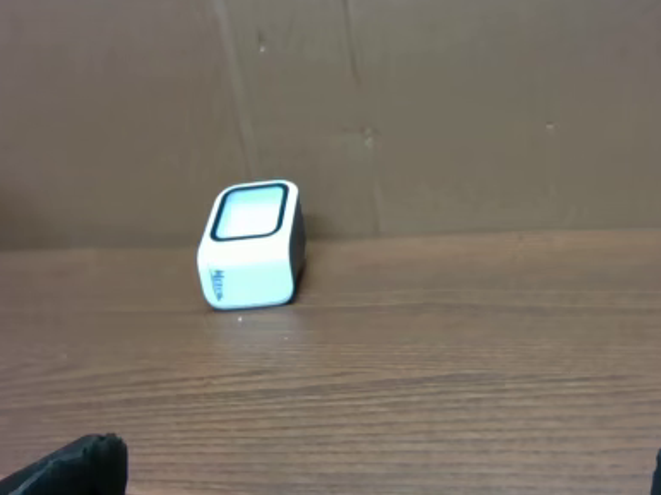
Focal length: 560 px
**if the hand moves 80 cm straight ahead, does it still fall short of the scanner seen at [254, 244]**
No.

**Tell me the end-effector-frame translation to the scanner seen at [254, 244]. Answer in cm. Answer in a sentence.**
In the end effector's own frame, reaching the scanner seen at [254, 244] takes a move of 13.0 cm left, 12.7 cm down and 40.5 cm forward.

